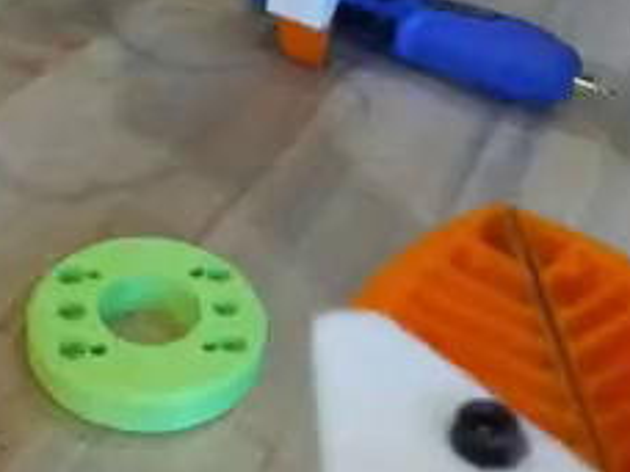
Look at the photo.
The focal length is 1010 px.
what is distance of the spot at column 454, row 64 to the camera
Answer:
~575 mm.
distance from the spot at column 277, row 244 to the spot at column 551, row 150?
Answer:
~184 mm.
The spot at column 20, row 291 vs the spot at column 233, row 95, which is nearer the lens?
Answer:
The spot at column 20, row 291.
The spot at column 288, row 429 nearer to the lens than the spot at column 277, row 244? Reply YES or NO.
Answer:
YES.
How far would I have to move to get from the spot at column 302, row 37 to the spot at column 454, row 64 in a straight line?
Answer:
~88 mm.
Tell me the distance between the camera and the spot at column 551, row 150.
Answer:
~552 mm.
